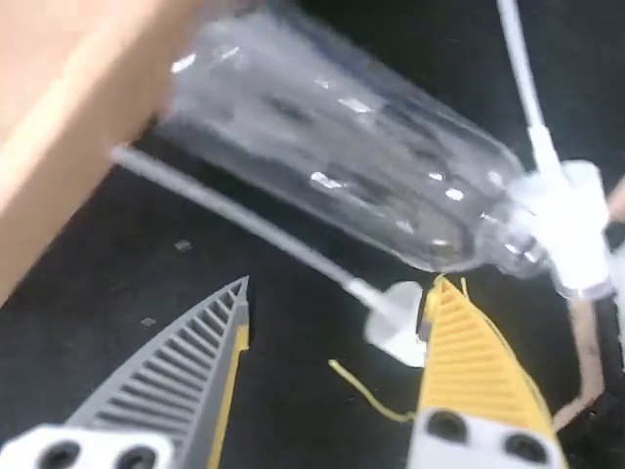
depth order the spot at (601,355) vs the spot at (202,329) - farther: The spot at (601,355)
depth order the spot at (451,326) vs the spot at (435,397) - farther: The spot at (451,326)
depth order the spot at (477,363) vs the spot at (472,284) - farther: The spot at (472,284)
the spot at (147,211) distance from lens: 6.0 inches
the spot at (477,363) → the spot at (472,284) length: 2.8 inches
